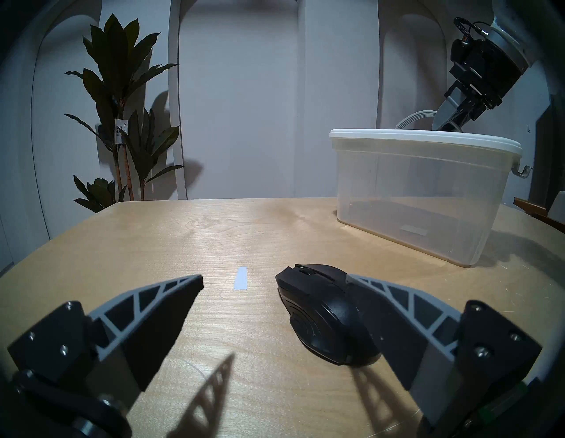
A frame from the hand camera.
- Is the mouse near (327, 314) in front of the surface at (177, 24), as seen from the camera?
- Yes
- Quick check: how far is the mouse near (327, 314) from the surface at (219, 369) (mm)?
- 87 millimetres
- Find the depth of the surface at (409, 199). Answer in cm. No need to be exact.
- 29 centimetres
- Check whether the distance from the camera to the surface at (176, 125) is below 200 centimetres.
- Yes
